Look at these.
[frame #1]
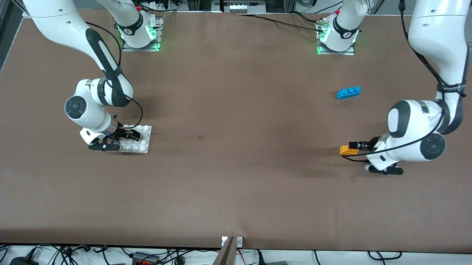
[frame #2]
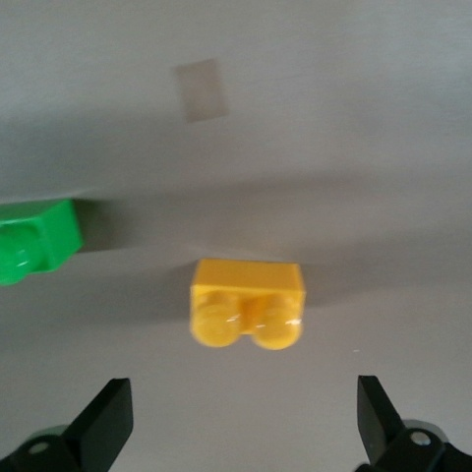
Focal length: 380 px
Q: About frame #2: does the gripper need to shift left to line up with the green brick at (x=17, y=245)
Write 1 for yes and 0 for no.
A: 1
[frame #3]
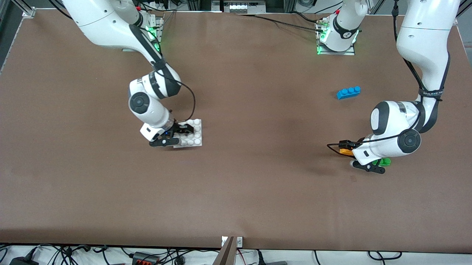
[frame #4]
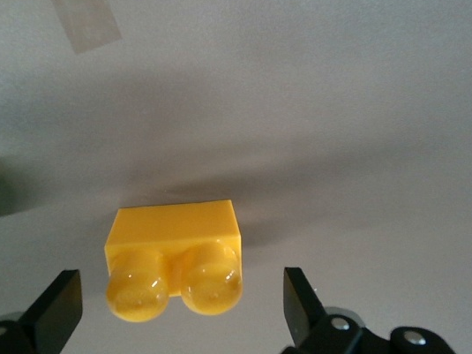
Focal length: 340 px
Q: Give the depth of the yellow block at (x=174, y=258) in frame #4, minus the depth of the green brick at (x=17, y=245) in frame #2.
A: -2.4 cm.
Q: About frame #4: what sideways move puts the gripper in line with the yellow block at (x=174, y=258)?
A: Left by 0.4 cm.
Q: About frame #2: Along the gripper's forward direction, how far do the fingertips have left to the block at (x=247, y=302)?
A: 5.4 cm.
